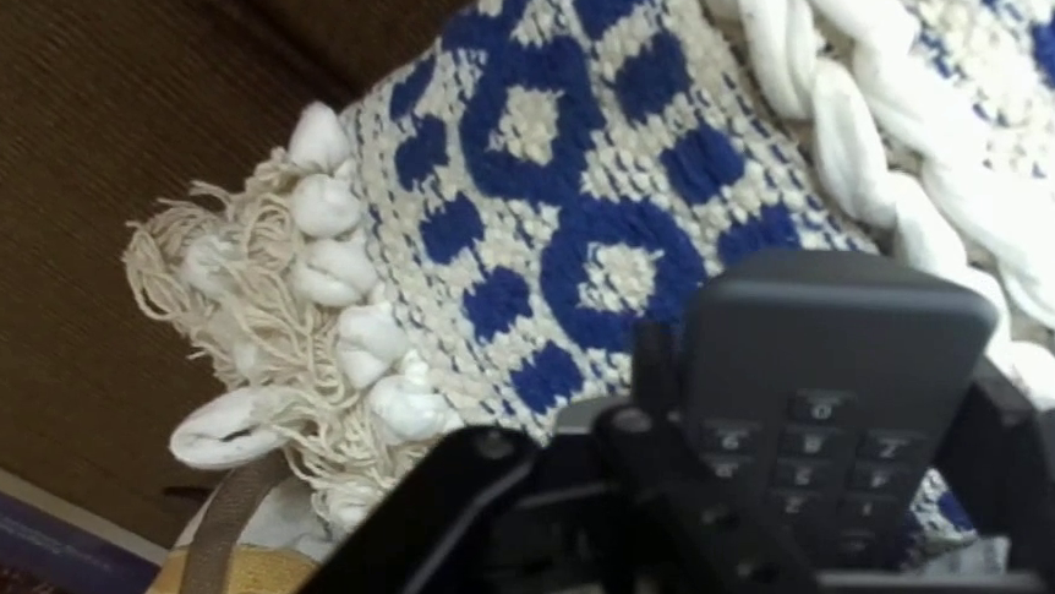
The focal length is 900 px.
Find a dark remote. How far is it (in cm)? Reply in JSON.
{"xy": [835, 339], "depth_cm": 13.3}
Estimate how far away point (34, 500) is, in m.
0.443
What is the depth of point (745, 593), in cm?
8.6
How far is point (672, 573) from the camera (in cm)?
9.3
